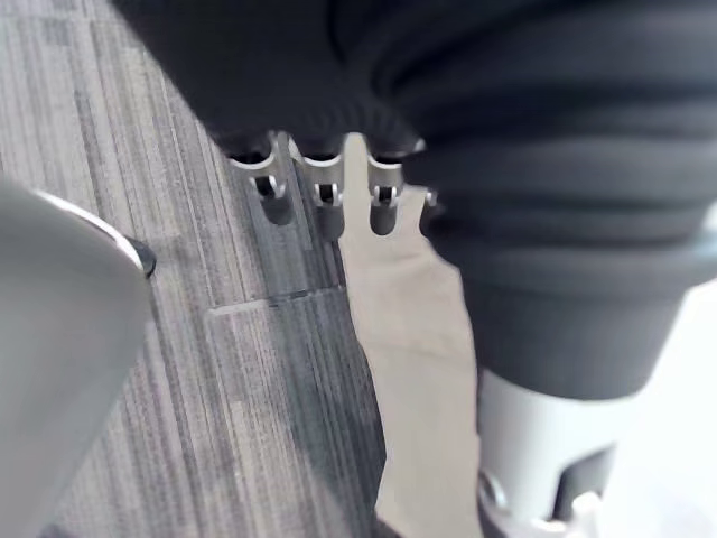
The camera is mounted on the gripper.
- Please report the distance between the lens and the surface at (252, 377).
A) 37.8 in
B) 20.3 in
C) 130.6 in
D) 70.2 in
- B)
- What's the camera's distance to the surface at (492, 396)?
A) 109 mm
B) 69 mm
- B)
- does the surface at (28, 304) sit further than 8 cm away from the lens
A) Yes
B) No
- A)
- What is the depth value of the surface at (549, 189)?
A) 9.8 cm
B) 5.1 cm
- B)
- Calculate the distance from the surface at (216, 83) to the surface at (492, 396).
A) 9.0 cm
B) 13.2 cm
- A)
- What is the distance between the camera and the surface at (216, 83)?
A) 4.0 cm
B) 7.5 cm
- B)
